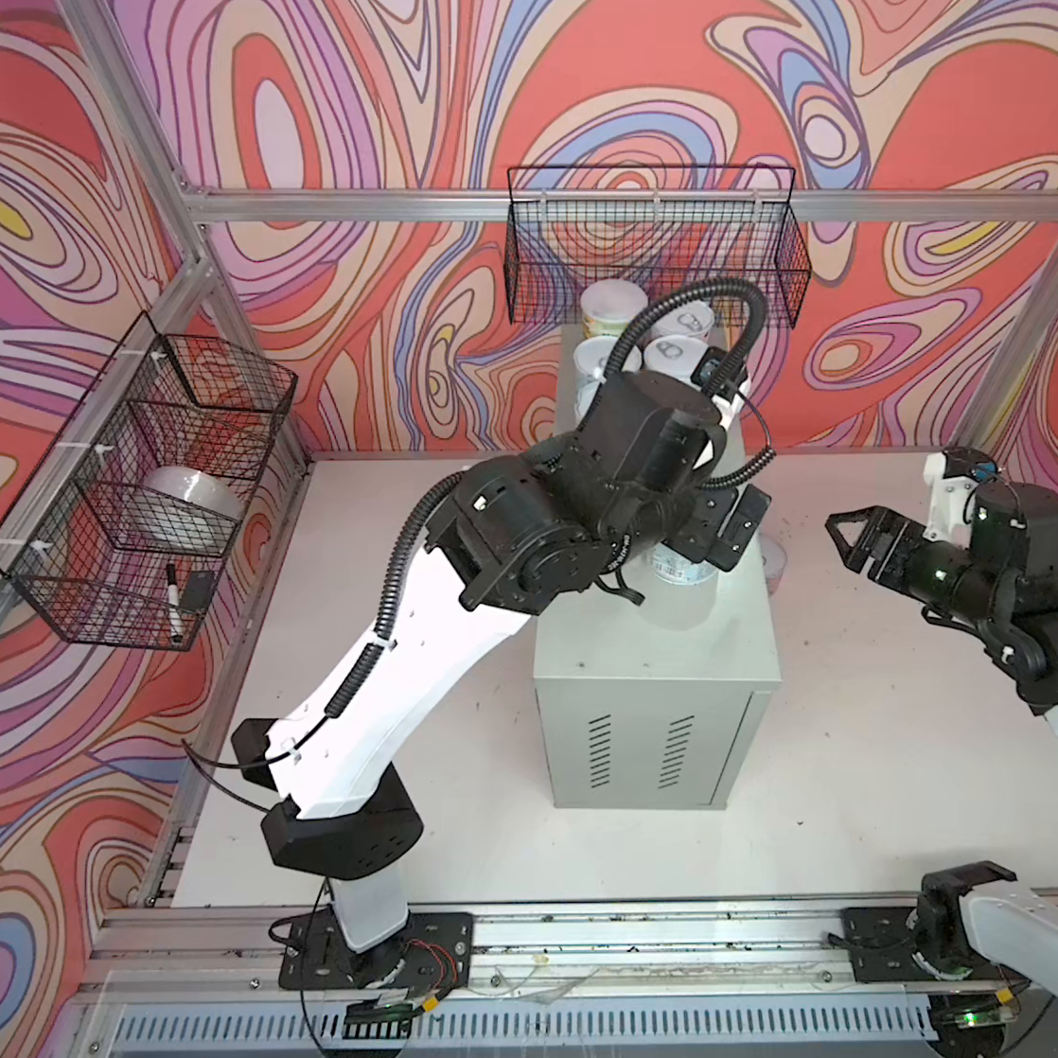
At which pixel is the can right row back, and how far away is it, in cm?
(774, 555), 102.5 cm
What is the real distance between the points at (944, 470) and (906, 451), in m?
0.683
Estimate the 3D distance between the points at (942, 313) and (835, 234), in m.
0.232
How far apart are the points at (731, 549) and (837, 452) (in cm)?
84.3
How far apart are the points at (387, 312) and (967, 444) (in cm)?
101.5
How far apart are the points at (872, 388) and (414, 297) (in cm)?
76.9
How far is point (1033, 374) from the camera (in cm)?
108.9
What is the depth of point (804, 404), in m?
1.209
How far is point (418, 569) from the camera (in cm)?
40.3
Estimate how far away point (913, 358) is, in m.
1.151
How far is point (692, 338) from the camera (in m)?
0.780
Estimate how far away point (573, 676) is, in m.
0.584
